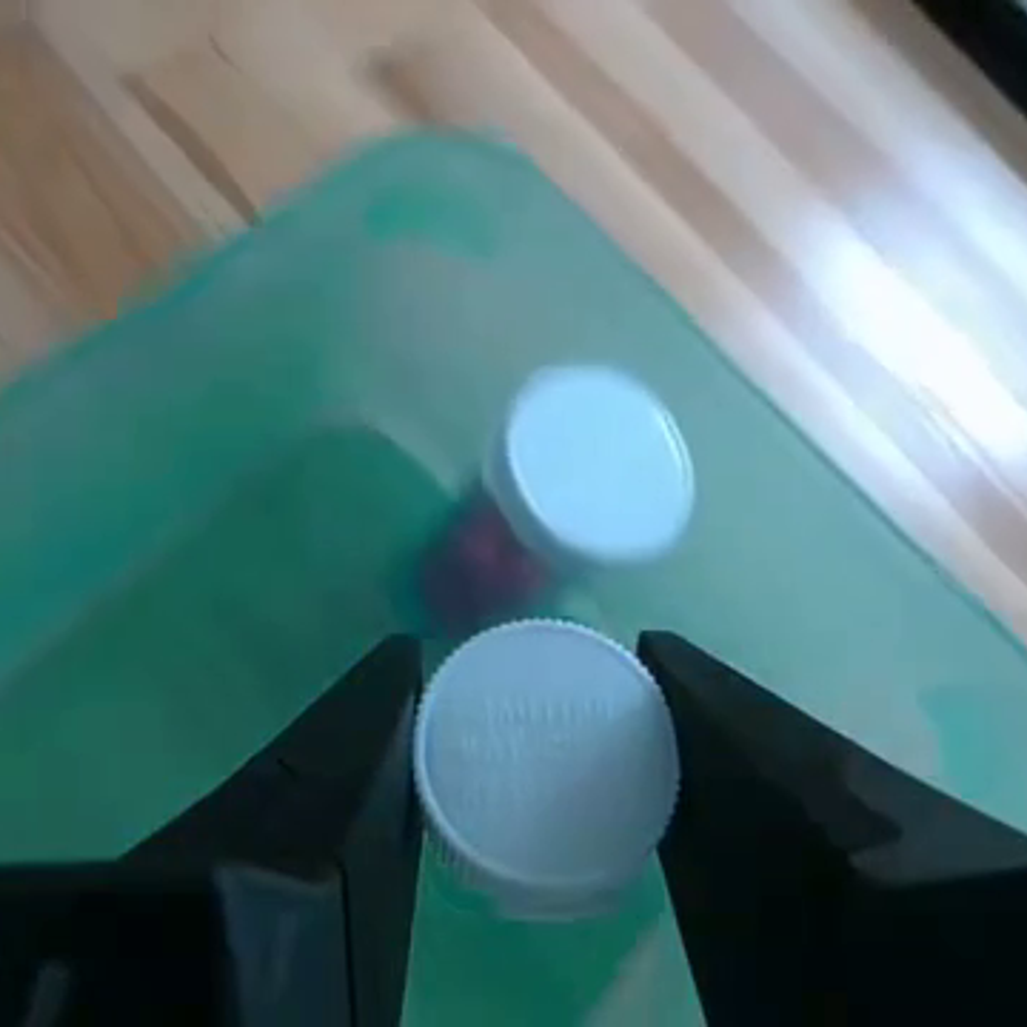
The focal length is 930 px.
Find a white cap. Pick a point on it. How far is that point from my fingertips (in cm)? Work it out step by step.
Where the fingertips would meet: at (546, 674), depth ≈ 10.9 cm
White cap: at (549, 717), depth ≈ 8.9 cm
Forward = object depth − fingertip depth = 8.9 − 10.9 = -2.0 cm
Right of the fingertips ≈ -0.2 cm
Down from the fingertips ≈ 0.1 cm
Total distance = √(forward² + right² + down²) = √((-2.0)² + (-0.2)² + 0.1²) = 2.0 cm
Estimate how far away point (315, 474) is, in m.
0.170
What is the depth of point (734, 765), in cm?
7.5
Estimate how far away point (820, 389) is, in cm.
21.6
